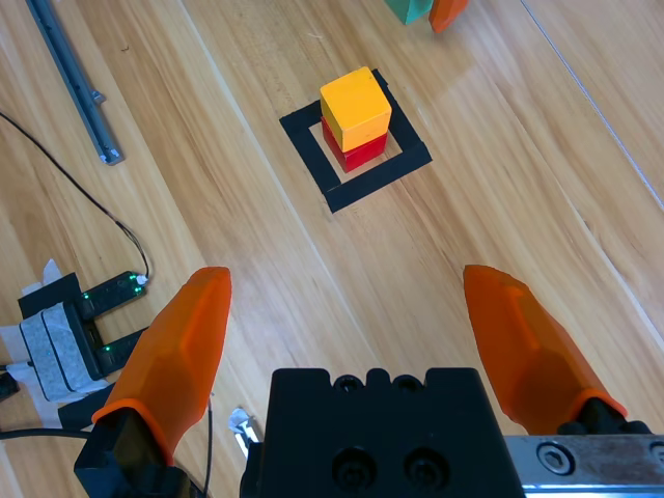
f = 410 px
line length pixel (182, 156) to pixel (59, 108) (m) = 0.130
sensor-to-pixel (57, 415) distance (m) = 0.344
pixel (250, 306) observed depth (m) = 0.353
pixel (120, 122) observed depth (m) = 0.378
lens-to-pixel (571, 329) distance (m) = 0.342
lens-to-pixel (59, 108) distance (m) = 0.381
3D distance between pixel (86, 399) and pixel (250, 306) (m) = 0.159
